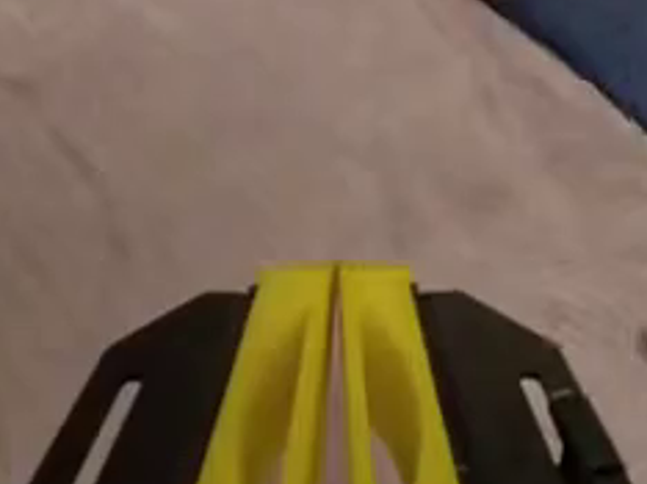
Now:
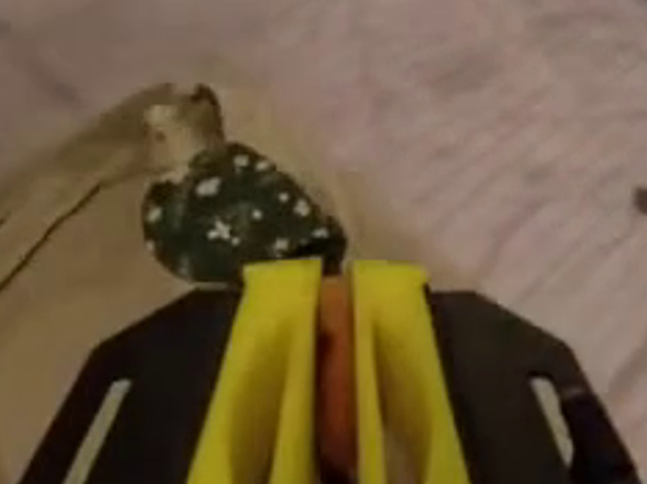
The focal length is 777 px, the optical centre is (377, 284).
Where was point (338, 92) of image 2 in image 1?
[361, 204]
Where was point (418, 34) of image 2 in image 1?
[438, 152]
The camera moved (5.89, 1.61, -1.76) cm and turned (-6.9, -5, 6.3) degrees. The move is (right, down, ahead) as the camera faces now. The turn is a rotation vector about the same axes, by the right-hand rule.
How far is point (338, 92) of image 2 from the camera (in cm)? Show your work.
Same point in image 1: (361, 204)
Lens distortion: small
Corrected for the turn = (361, 204) rotated by (6.9, 5, -6.3) degrees = (415, 106)
Shift in x = 415 - 338 = 77 px
Pixels from centre = 415 - 377 = 38 px
Depth = (focal length × move right - pixels from centre × move ahead) / shift = (777 × 5.89 - 38 × (-1.76)) / 77 = (4576.53 - (-66.88)) / 77 = 4643.41 / 77 = 60.3 cm
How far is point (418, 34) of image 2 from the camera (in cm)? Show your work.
Same point in image 1: (438, 152)
Lens distortion: too large to triangulate
Estimated depth ≈ 67.9 cm
